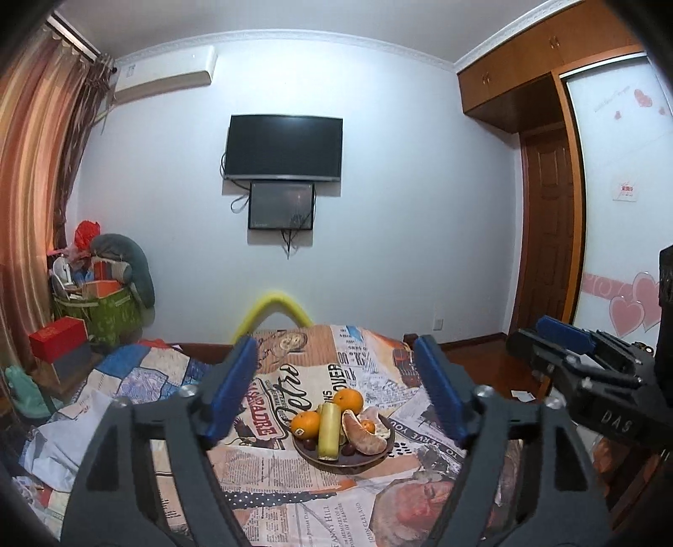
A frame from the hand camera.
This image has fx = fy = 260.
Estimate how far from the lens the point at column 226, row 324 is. 160.1 cm
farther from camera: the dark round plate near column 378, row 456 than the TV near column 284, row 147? No
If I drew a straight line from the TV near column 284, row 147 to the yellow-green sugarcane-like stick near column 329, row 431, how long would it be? 150.8 cm
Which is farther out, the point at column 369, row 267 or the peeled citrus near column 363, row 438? The point at column 369, row 267
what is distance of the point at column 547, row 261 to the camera 164.3 cm
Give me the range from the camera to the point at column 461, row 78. 159.3 cm
